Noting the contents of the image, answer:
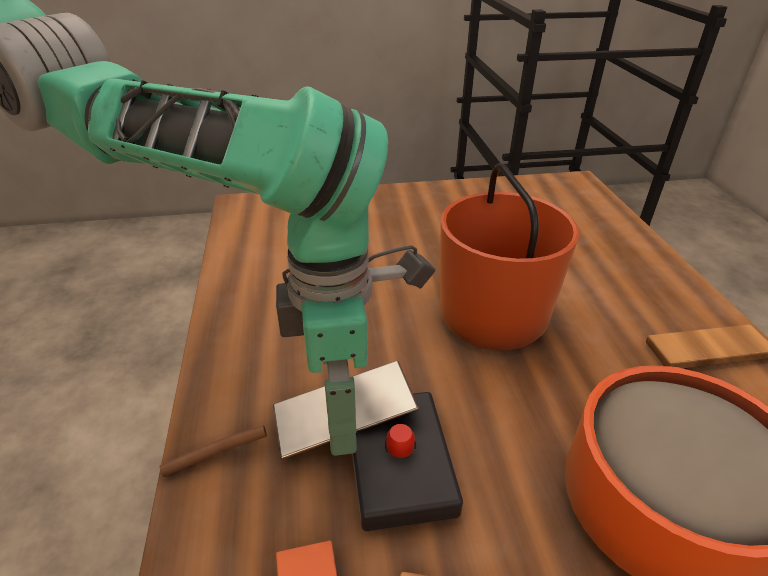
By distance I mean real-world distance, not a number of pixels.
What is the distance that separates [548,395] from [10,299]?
206.5cm

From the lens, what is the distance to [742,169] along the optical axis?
8.358 feet

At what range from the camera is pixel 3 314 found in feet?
6.183

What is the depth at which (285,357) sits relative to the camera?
2.082 ft

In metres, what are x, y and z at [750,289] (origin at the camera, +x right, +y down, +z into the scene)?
(1.394, 0.006, 2.026)

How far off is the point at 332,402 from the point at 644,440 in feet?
0.835

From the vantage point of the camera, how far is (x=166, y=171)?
7.618 feet

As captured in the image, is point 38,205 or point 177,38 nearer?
point 177,38

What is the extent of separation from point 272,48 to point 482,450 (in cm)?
198.3

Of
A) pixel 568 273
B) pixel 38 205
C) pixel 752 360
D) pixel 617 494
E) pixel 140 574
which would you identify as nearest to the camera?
pixel 617 494

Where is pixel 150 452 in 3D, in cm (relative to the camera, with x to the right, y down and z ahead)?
(-62.9, 44.3, 143.5)

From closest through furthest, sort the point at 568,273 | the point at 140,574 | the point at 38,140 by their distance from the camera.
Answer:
the point at 140,574, the point at 568,273, the point at 38,140

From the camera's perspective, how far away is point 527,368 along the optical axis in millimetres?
623

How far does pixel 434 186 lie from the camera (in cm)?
99.2

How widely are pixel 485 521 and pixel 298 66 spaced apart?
204.8cm

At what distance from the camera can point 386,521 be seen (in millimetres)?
456

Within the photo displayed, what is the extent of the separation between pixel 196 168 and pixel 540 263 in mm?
347

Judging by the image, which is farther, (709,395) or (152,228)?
(152,228)

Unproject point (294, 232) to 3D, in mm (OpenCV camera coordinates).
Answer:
(-67, -41, 397)

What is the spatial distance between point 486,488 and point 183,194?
2.230 metres

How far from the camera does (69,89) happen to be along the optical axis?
47.6 centimetres

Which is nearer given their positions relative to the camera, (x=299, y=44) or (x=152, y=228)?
(x=299, y=44)

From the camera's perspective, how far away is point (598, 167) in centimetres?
264.8
